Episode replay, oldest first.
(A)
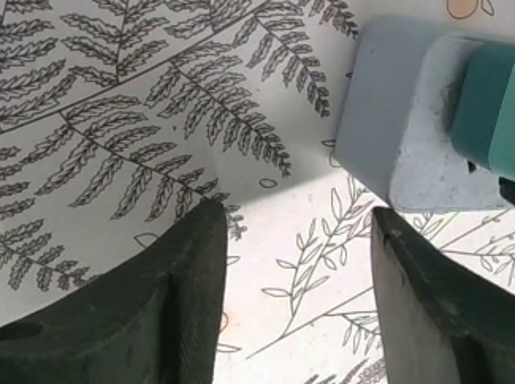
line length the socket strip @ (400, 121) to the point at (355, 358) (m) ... 0.097
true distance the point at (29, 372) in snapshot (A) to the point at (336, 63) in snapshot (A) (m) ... 0.118
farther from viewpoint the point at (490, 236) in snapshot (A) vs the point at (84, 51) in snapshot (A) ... point at (490, 236) in snapshot (A)
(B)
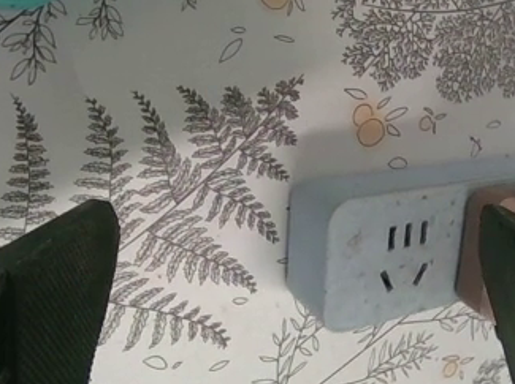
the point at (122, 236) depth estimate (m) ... 0.182
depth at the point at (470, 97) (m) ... 0.228
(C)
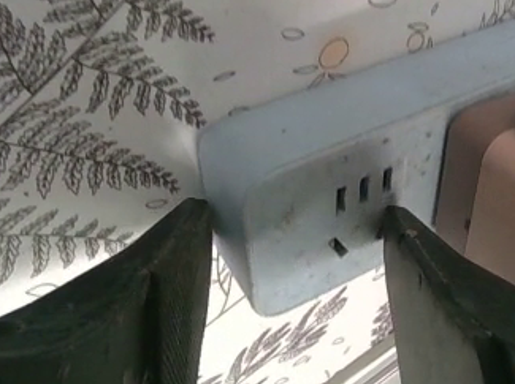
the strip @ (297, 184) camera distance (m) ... 0.128
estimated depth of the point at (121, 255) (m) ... 0.110
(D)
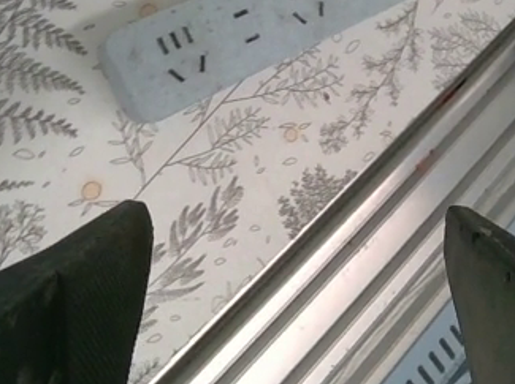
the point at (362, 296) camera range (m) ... 0.358
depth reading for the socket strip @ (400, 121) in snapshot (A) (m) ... 0.136
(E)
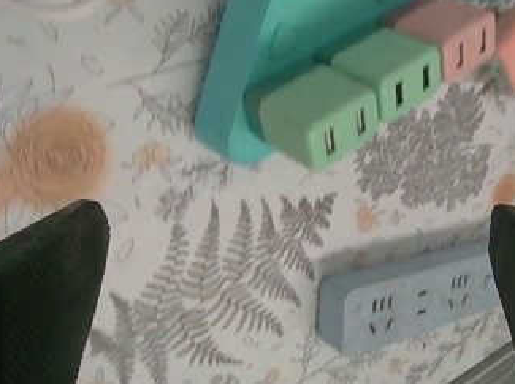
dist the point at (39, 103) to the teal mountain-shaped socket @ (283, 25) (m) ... 0.111
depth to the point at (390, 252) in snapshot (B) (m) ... 0.194
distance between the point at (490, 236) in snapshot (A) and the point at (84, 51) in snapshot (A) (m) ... 0.149
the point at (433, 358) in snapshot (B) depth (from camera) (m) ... 0.259
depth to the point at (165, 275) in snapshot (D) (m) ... 0.308
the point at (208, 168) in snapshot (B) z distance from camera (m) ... 0.188
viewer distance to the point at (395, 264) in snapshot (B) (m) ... 0.196
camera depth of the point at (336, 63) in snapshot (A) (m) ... 0.151
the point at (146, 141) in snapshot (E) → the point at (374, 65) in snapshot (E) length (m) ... 0.113
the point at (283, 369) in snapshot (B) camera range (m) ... 0.224
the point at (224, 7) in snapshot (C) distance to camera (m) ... 0.126
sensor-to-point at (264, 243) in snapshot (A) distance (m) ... 0.165
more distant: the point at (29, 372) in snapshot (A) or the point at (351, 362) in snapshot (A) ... point at (351, 362) in snapshot (A)
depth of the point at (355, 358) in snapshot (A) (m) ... 0.203
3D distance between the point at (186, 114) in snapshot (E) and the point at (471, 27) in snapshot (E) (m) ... 0.144
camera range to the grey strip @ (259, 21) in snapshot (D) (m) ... 0.290
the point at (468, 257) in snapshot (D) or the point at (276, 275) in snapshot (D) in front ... point at (468, 257) in snapshot (D)
